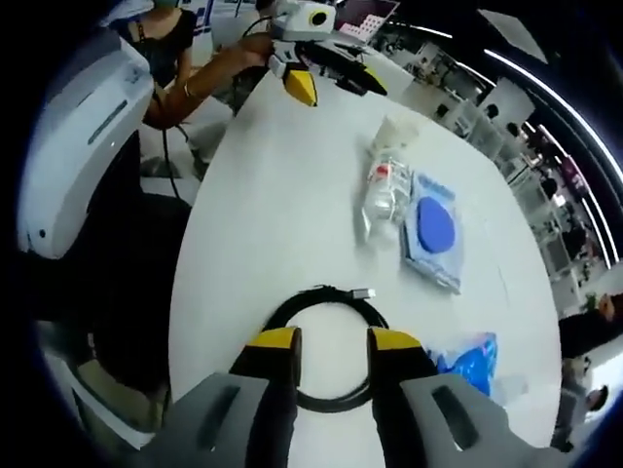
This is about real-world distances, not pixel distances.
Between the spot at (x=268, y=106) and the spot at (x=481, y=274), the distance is 0.555 metres.
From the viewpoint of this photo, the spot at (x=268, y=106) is 0.360 metres away.
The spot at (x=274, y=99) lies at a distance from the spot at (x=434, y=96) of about 4.683 metres.
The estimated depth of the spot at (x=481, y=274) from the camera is 0.322 metres.
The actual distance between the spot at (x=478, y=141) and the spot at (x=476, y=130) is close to 0.117 metres.
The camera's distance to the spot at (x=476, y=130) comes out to 1.348 metres.
